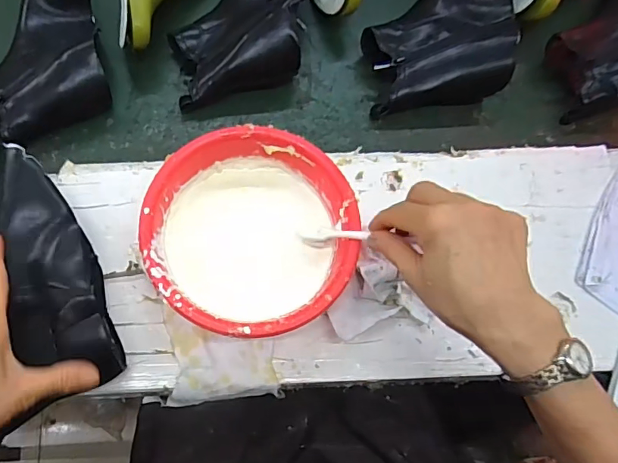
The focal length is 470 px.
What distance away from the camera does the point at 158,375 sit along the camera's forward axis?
0.428 metres

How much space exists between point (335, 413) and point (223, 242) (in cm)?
22.2

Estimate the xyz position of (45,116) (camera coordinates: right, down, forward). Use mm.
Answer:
(-304, -132, 513)

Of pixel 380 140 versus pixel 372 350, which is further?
pixel 380 140

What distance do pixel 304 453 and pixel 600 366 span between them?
309 millimetres

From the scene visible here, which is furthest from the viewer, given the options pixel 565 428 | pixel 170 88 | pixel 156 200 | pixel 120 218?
pixel 170 88

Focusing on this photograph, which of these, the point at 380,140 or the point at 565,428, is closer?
the point at 565,428

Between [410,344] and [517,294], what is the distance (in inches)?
6.83

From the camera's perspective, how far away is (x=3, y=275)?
0.354 meters

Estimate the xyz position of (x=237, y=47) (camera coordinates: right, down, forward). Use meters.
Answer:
(-0.086, -0.209, 0.551)

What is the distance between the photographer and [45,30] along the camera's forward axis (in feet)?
1.830

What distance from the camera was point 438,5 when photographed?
0.615 meters

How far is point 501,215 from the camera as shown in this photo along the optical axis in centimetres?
34.5

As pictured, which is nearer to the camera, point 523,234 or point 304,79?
point 523,234

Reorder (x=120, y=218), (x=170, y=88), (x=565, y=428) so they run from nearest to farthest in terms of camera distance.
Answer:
(x=565, y=428)
(x=120, y=218)
(x=170, y=88)

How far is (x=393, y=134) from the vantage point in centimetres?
58.7

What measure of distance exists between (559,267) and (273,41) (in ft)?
1.274

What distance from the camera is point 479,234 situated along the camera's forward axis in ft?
1.090

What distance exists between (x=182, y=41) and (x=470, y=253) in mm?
428

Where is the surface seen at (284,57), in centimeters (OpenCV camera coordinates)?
(-3.3, -19.6, 55.5)

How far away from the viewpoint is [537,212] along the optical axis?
544 mm

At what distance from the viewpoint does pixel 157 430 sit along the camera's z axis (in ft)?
1.588

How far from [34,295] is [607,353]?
555 millimetres
